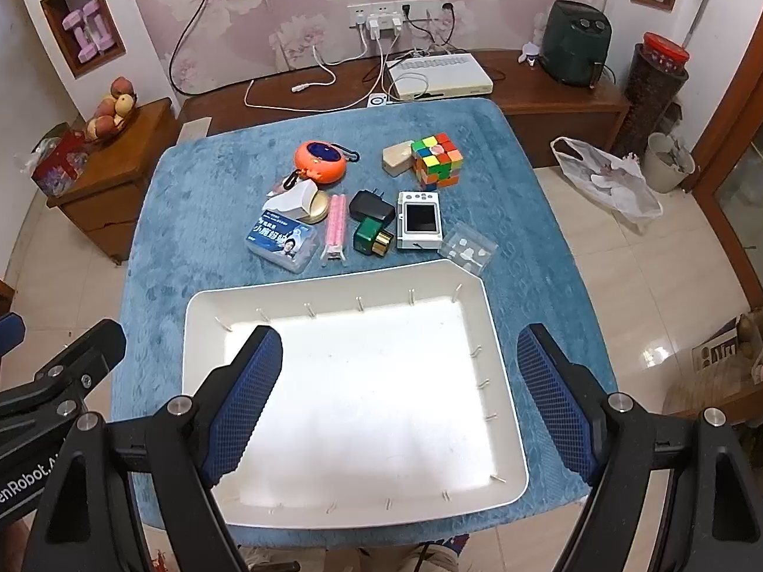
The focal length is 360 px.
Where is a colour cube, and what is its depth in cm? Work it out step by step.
Location: (436, 158)
Edge pixels: (429, 136), (446, 187)
Apparent size = sqrt((446 - 429)**2 + (187 - 136)**2) = 54 px
True size ~ 7.6 cm
Depth = focal length * true size / apparent size = 360 * 7.6 / 54 = 50.7 cm
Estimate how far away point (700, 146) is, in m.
1.195
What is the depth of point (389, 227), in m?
0.483
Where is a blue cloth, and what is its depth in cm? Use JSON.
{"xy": [208, 187], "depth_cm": 53.4}
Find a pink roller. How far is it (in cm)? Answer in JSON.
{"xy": [335, 229], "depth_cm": 45.8}
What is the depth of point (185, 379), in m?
0.291
